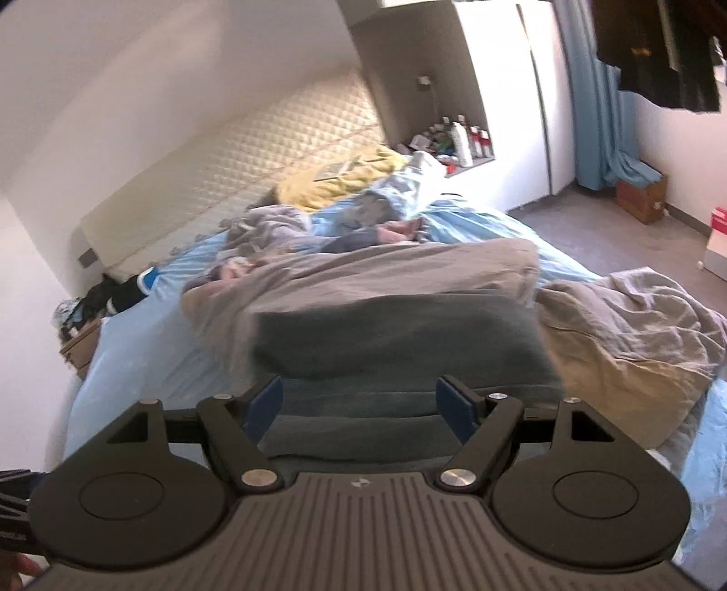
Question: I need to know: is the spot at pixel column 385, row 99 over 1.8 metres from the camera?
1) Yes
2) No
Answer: 2)

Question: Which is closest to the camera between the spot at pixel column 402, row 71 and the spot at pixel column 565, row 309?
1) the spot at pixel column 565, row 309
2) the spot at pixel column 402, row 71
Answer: 1)

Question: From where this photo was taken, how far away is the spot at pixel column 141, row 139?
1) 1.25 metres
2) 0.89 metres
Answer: 1)

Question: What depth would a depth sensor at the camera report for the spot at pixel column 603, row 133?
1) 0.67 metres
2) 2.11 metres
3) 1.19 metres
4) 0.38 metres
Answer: 3)

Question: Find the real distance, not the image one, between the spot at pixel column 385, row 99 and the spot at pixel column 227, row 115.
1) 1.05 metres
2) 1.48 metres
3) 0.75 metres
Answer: 3)

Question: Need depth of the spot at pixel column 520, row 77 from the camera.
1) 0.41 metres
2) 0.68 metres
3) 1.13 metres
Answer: 3)

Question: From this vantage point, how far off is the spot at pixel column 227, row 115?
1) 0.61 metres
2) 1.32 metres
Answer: 2)

